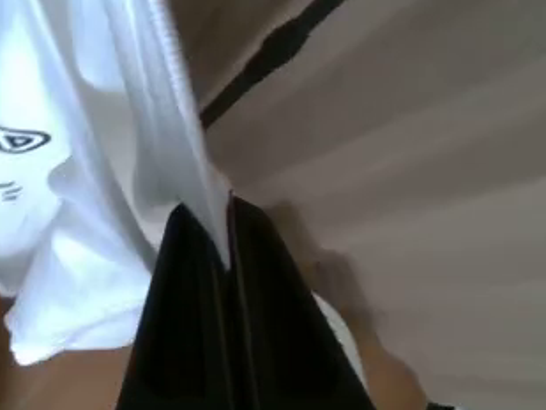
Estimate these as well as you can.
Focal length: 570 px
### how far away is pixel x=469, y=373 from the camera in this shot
It's roughly 1.389 metres from the lens.

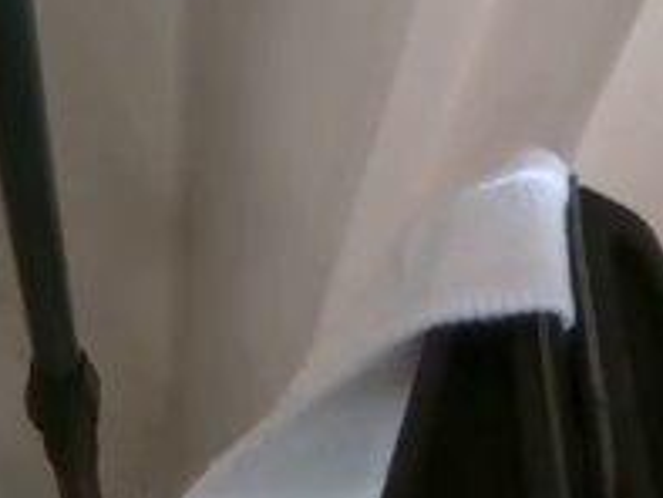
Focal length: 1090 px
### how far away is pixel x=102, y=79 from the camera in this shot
It's roughly 0.694 metres from the lens.

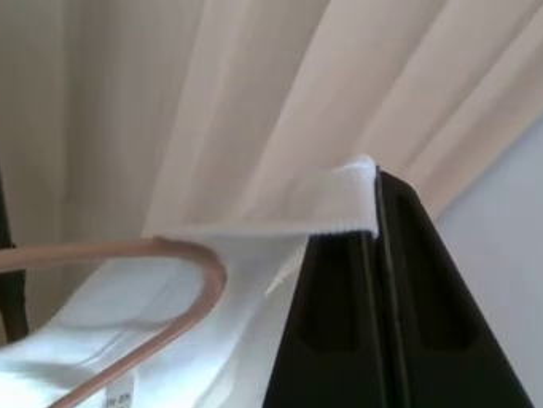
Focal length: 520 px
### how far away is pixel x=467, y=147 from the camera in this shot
It's roughly 1.101 metres from the lens.

